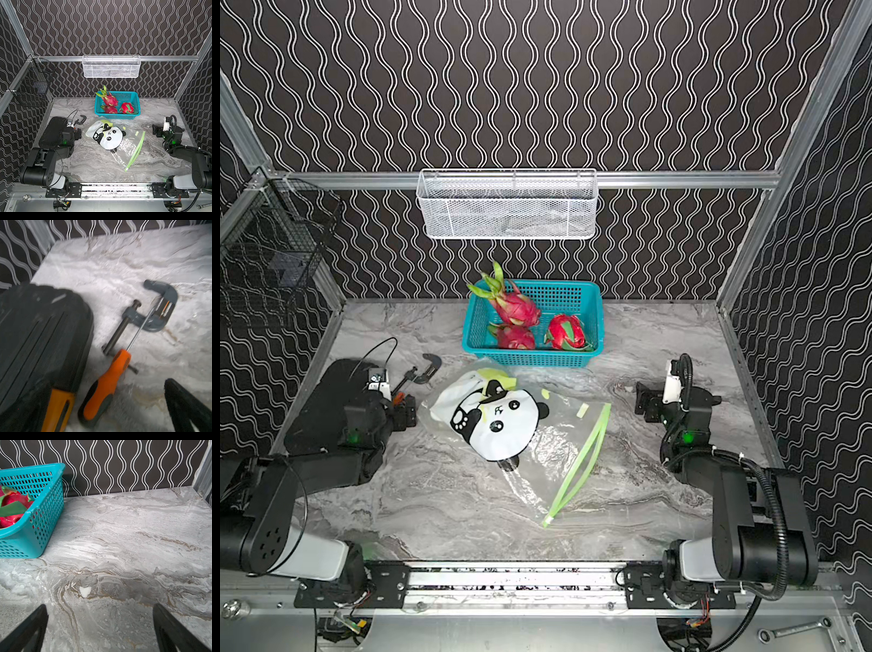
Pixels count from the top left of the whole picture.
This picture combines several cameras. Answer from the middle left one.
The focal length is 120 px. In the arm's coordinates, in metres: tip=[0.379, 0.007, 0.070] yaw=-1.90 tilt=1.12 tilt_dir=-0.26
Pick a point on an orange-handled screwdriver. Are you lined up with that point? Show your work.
Orange-handled screwdriver: at (106, 384)
Going straight down, the gripper lands at: (114, 394)
Error right in the image ≈ -0.008 m
Error up in the image ≈ 0.008 m
Image right, in the arm's axes = (cos(yaw), sin(yaw)) = (cos(-1.90), sin(-1.90)) = (-0.323, -0.946)
Image up, in the arm's axes = (-sin(yaw), cos(yaw)) = (0.946, -0.323)
Move = error right · image right + error up · image up = -0.008 · (-0.323, -0.946) + 0.008 · (0.946, -0.323) = (0.010, 0.005) m
Goal = tip + move = (0.379, 0.007) + (0.010, 0.005) = (0.389, 0.012) m
Distance to move = √(0.010² + 0.005²) = 0.011 m
Lined up (within 0.02 m)? 0.011 < 0.02, so yes
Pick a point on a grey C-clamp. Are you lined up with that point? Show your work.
Grey C-clamp: at (171, 296)
Going straight down, the gripper lands at: (114, 394)
Error right in the image ≈ 0.099 m
Error up in the image ≈ 0.128 m
Image right, in the arm's axes = (cos(yaw), sin(yaw)) = (cos(-1.90), sin(-1.90)) = (-0.323, -0.946)
Image up, in the arm's axes = (-sin(yaw), cos(yaw)) = (0.946, -0.323)
Move = error right · image right + error up · image up = 0.099 · (-0.323, -0.946) + 0.128 · (0.946, -0.323) = (0.089, -0.135) m
Goal = tip + move = (0.379, 0.007) + (0.089, -0.135) = (0.468, -0.128) m
Distance to move = √(0.089² + (-0.135)²) = 0.162 m
Lined up (within 0.02 m)? 0.162 ≥ 0.02, so no
